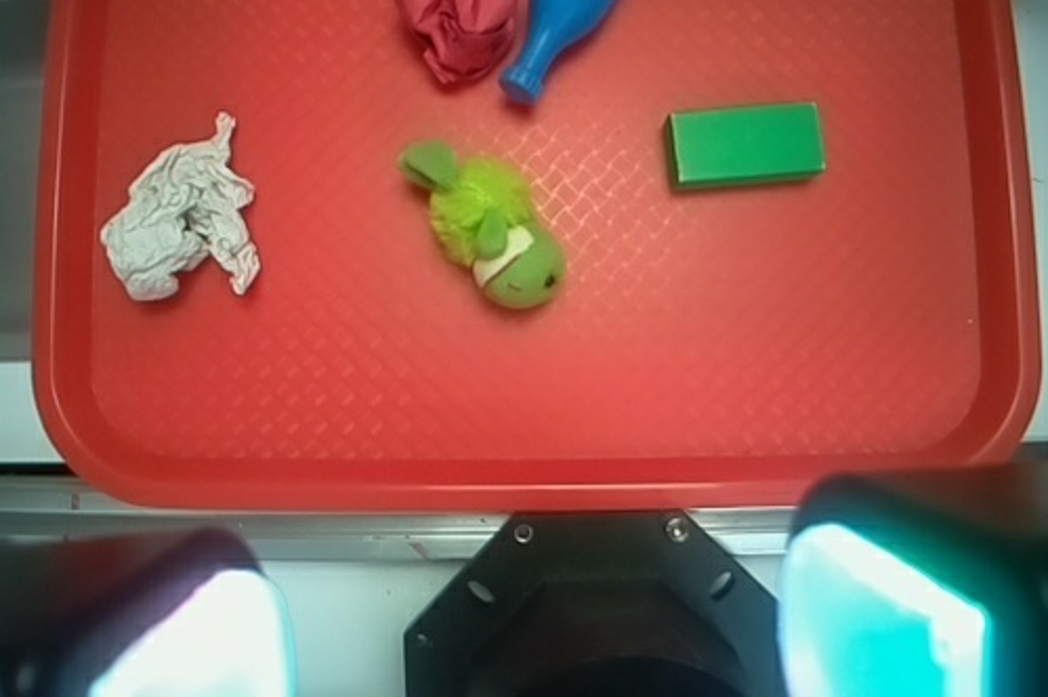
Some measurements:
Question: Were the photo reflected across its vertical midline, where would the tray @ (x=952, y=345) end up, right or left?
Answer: Left

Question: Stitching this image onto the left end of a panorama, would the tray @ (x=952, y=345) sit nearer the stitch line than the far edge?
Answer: Yes

